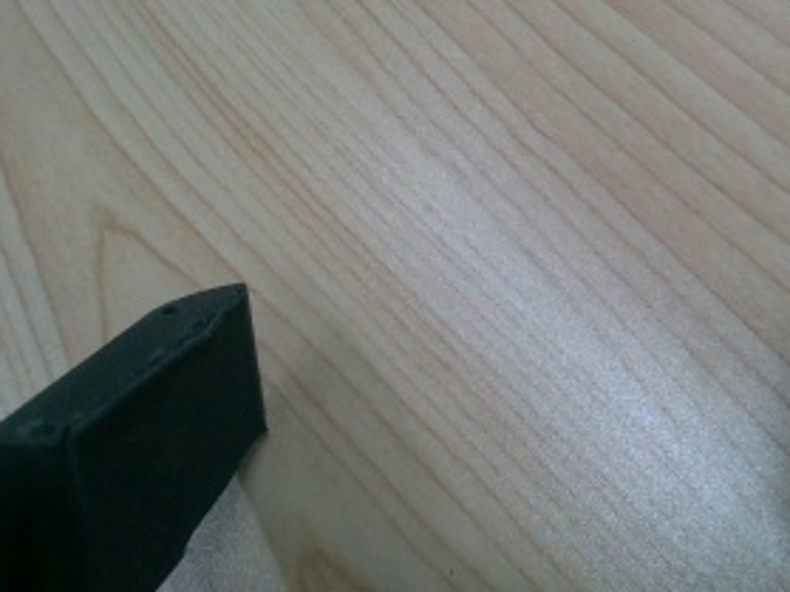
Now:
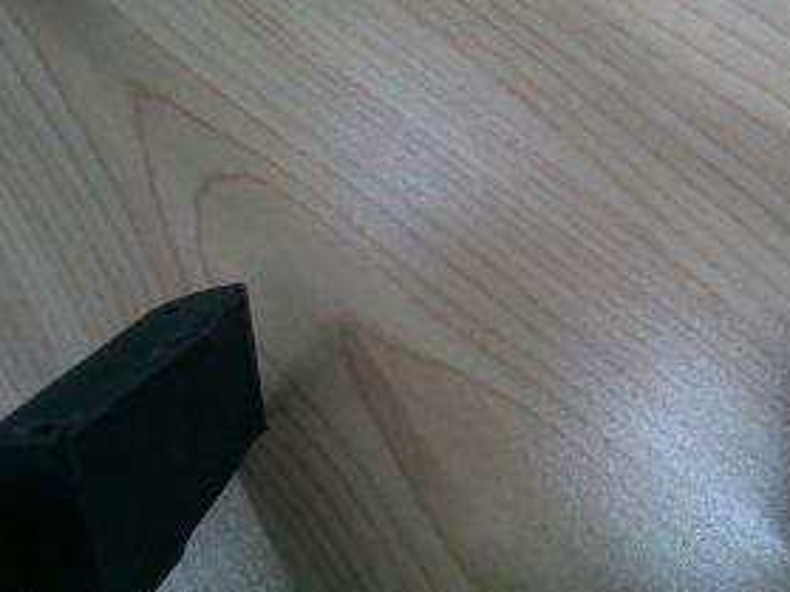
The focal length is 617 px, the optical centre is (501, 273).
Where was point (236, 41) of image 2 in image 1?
[218, 161]
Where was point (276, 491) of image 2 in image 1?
moved
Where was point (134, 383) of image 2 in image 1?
on the gripper
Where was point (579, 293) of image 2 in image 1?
[581, 526]
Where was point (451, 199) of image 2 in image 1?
[442, 387]
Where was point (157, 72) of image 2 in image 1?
[127, 195]
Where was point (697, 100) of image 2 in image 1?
[738, 274]
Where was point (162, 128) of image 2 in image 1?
[125, 269]
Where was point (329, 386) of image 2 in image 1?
moved
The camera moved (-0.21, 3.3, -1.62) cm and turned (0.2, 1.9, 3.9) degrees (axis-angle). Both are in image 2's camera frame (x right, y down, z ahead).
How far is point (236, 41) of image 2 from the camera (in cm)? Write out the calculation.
Same point in image 1: (218, 161)
Lens distortion: small
Without the rotation = (218, 161) rotated by (-0.2, -1.9, -3.9) degrees = (186, 182)
Shift in y = 182 - 41 = 141 px
Pixels from centre = 182 - 273 = -91 px
Depth = (focal length × move down - pixels from centre × move ahead) / shift = (617 × 3.3 - (-91) × (-1.62)) / 141 = (2036.1 - 147.42) / 141 = 1888.68 / 141 = 13.4 cm
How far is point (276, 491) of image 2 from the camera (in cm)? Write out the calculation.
Same point in image 1: it moved, so can't triangulate
Depth by eye ≈ 9.2 cm
